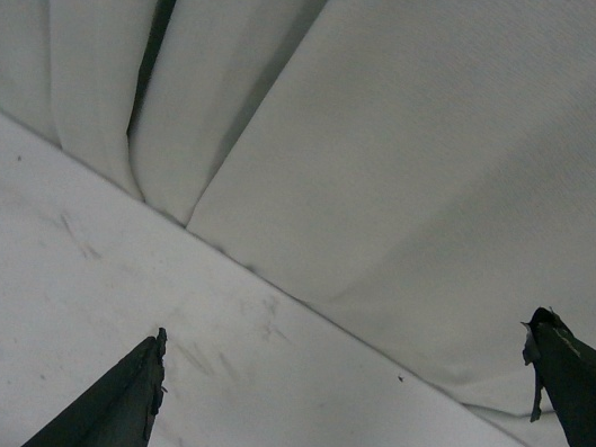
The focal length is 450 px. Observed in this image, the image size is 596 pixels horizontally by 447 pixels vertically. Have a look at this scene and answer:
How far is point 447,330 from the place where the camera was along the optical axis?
353 millimetres

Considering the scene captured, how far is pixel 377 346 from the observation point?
0.427 meters

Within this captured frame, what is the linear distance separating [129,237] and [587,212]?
33.8 centimetres

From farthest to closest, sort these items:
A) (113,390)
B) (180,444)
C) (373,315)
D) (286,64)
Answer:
(373,315), (180,444), (286,64), (113,390)

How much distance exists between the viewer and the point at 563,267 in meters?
0.263

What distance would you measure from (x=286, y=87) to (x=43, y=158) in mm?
268

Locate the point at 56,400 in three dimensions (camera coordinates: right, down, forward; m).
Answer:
(-0.162, 0.119, 0.294)

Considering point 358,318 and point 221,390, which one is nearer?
point 221,390

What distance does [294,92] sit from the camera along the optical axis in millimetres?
246

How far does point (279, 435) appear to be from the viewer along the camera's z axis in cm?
35.0

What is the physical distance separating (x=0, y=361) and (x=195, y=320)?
14.0cm

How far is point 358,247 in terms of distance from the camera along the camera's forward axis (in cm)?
32.5

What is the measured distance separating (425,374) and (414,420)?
0.044 meters

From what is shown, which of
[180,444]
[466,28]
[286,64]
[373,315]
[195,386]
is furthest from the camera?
[373,315]

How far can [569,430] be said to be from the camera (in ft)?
0.286

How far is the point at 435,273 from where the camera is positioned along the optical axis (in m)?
0.311

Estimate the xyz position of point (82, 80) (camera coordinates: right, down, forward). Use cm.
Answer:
(-14.3, -9.5, 29.7)

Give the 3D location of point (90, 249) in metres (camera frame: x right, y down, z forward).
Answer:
(-0.172, 0.022, 0.367)

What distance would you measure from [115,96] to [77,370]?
0.192 metres

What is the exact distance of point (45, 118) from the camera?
0.375 meters

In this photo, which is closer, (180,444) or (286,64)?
(286,64)

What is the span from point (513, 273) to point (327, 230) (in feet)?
0.409

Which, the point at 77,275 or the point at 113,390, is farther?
the point at 77,275
